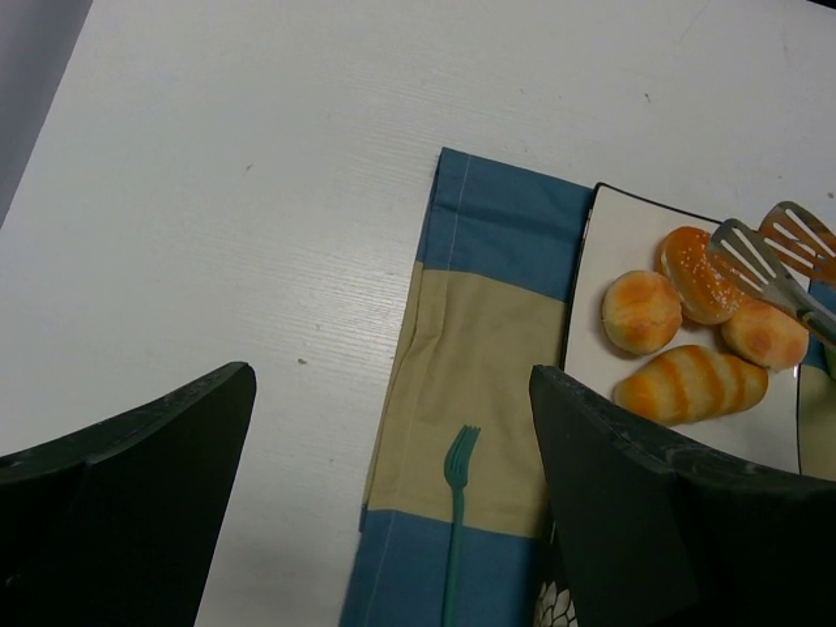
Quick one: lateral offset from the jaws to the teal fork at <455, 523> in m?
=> right 0.04 metres
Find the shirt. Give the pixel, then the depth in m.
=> not in the image
